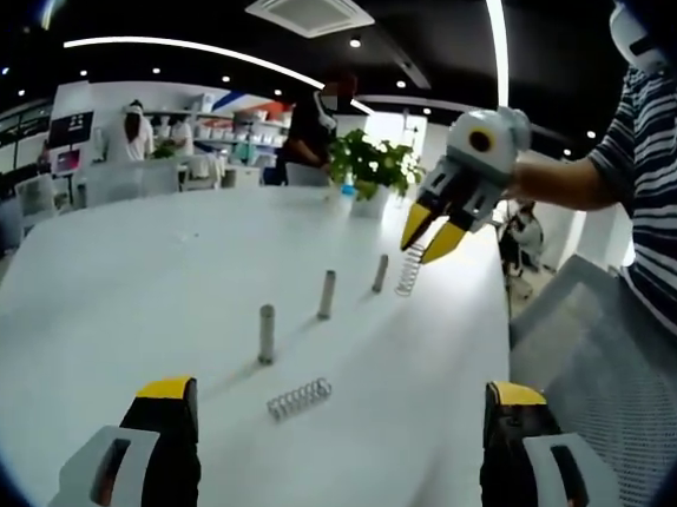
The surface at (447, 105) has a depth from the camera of 158.0 inches.
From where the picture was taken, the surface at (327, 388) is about 7.5 inches away.
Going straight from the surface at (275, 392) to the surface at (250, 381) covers 0.9 inches.
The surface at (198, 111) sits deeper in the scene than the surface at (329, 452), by 140.7 inches.
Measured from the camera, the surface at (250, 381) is 7.2 inches away.
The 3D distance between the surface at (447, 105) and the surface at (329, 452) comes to 213.5 inches.
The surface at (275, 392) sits 7.0 inches from the camera.
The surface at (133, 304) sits 9.0 inches from the camera.
